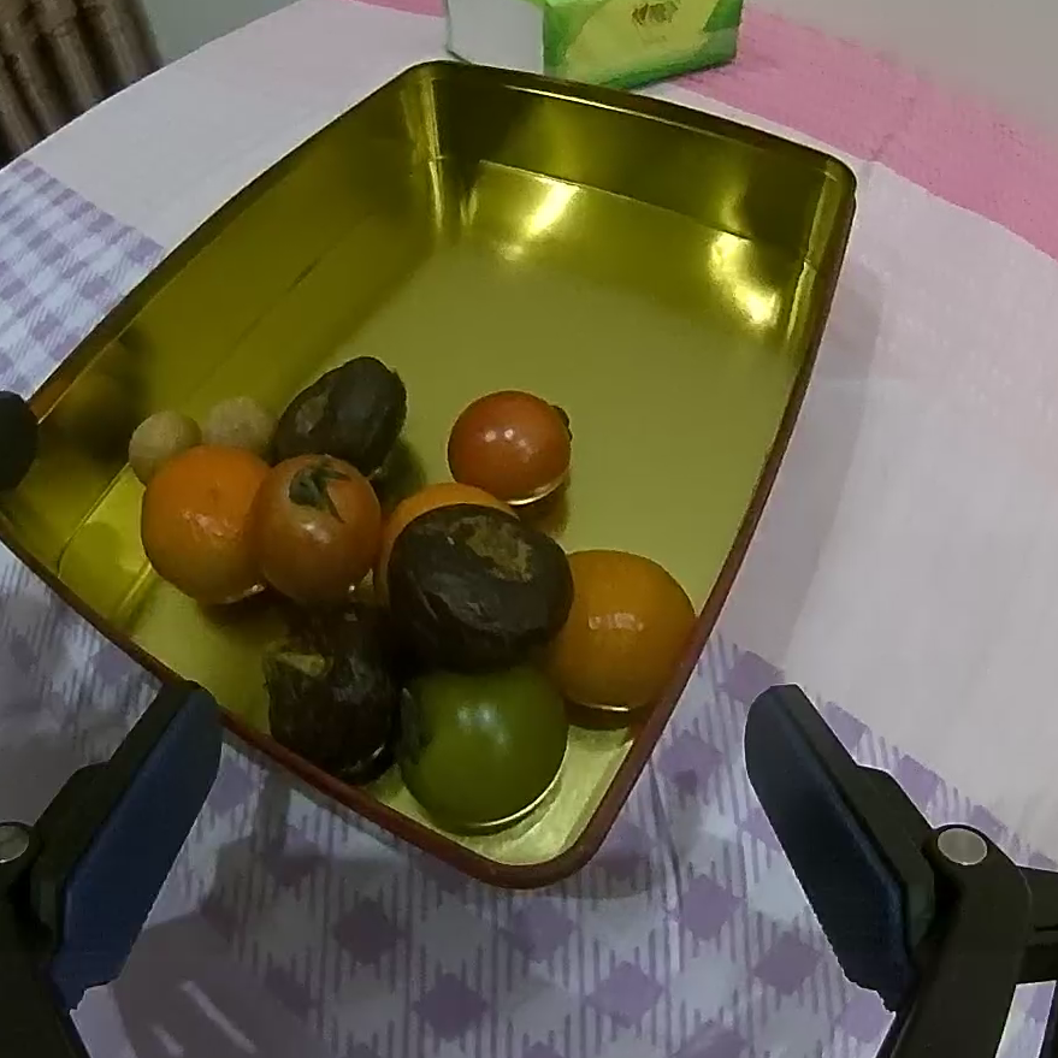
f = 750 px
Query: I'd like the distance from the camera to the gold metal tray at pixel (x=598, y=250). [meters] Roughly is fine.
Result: ~0.26 m
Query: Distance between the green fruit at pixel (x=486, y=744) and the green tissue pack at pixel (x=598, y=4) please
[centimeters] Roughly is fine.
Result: ~31 cm
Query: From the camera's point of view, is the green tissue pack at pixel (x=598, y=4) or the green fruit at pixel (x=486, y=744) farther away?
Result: the green tissue pack
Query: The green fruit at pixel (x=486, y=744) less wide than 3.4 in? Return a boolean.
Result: true
